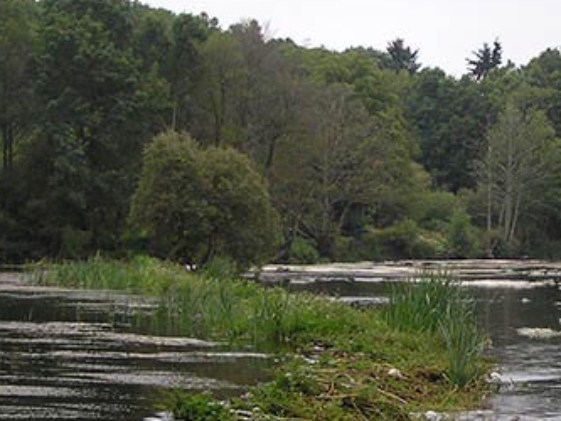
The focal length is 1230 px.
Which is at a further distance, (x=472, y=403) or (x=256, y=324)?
(x=256, y=324)

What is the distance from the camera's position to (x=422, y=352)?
20.4 metres

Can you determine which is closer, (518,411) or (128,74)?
(518,411)

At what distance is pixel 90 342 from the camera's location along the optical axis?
2332 centimetres

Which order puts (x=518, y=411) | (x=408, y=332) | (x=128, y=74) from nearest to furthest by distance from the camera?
(x=518, y=411) → (x=408, y=332) → (x=128, y=74)

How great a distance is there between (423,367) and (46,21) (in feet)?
218

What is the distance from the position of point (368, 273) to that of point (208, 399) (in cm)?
4969

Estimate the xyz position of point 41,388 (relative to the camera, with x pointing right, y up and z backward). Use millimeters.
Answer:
(-3154, -2373, -16681)

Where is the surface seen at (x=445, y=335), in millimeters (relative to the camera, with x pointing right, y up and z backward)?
(2807, -2137, -20725)

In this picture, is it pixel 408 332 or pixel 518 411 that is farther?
pixel 408 332

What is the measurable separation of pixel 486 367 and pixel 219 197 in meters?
33.2

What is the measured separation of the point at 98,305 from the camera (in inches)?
1325

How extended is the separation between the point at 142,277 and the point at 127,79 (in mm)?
36683

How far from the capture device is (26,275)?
47.3 m

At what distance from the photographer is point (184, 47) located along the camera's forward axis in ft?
266

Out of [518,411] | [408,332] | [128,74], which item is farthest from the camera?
[128,74]

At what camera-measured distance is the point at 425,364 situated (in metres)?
19.1

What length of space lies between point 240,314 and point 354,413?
36.1 feet

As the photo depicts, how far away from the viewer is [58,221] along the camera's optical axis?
74063mm

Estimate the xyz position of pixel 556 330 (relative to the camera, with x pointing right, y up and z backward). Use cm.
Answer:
(696, -302, -3035)

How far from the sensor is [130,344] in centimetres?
2321

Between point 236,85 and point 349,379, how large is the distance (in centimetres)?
6524

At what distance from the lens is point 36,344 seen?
22.8 m
